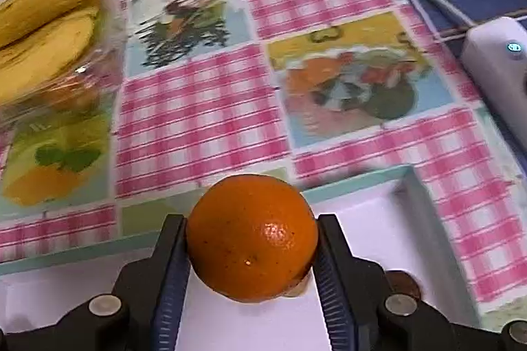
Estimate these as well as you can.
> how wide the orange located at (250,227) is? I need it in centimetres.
I'd estimate 3.4cm.
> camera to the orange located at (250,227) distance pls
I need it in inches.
The orange located at (250,227) sits about 3.9in away.
